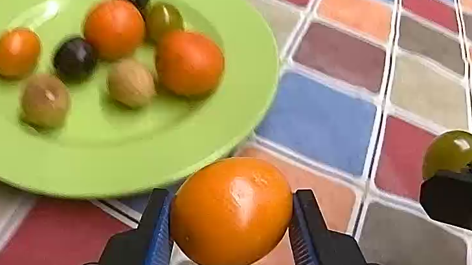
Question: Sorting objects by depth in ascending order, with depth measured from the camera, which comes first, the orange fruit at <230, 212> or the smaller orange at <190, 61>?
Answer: the orange fruit

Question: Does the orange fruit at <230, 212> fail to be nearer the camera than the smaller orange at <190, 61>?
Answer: no

